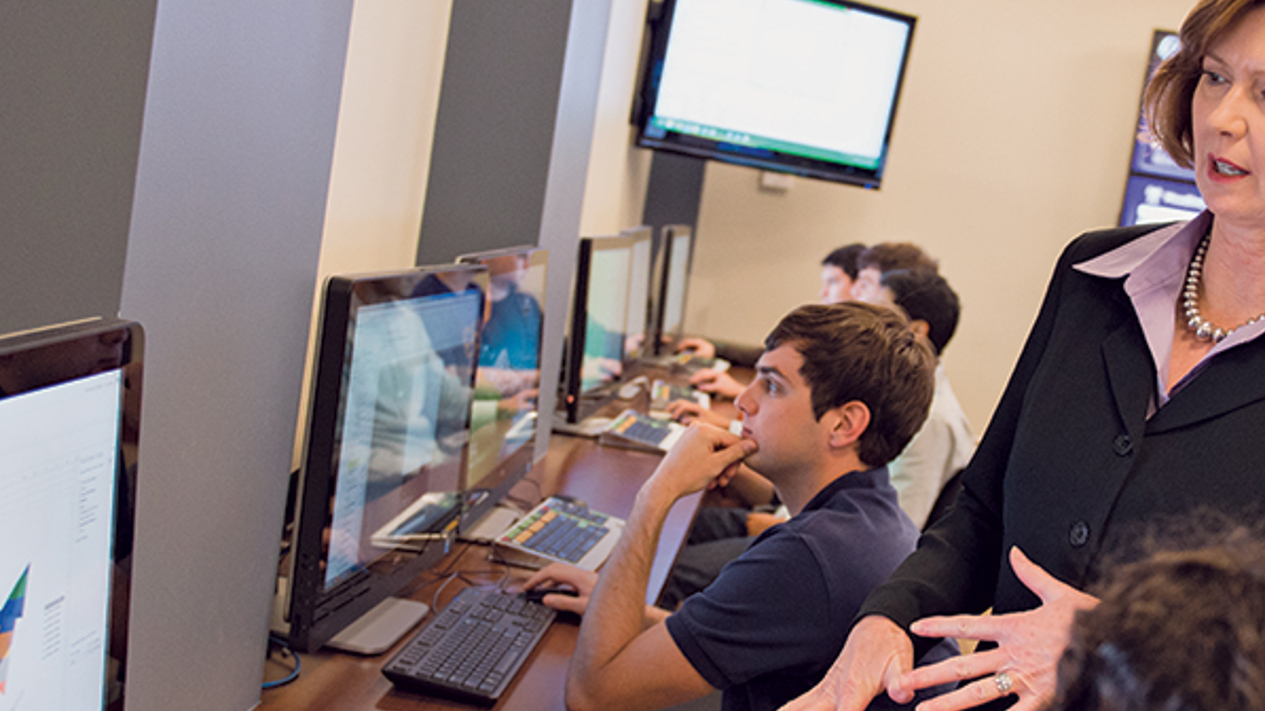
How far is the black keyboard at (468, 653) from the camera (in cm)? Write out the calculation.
Edge pixels: (383, 672), (554, 613)
Real size ≈ 23.8 cm
Size in pixels = √((554 - 383)² + (672 - 613)²) = 181 px
Focal length ≈ 1400 px
Depth = focal length × real size / size in pixels = 1400 × 23.8 / 181 = 184.1 cm
